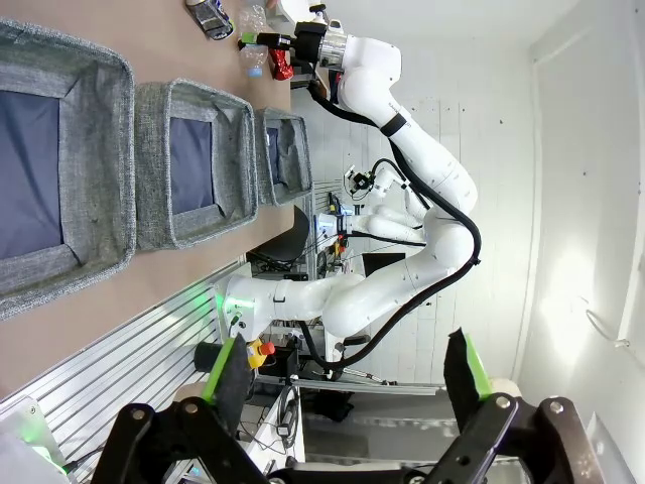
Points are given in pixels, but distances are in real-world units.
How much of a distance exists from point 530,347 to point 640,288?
179.1cm

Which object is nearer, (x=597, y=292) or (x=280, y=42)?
(x=280, y=42)

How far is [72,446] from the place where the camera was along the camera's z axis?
1.410ft

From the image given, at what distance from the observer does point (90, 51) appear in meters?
0.254

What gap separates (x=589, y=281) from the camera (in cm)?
213.5

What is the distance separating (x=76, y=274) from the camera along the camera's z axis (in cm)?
30.5

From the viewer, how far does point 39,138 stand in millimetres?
279

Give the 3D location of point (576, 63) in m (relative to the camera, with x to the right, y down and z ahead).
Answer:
(1.959, -1.447, 2.110)

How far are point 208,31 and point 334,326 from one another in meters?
0.720

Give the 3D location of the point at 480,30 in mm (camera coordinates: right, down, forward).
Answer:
(1446, -2047, 2804)

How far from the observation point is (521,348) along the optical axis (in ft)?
11.136

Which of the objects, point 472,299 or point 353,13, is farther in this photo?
point 472,299

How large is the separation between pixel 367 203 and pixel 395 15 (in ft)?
6.160

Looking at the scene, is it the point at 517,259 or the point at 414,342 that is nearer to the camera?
the point at 517,259

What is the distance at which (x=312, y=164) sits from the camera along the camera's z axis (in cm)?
357.7

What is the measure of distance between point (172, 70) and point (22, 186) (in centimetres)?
33.6

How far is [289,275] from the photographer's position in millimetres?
2072
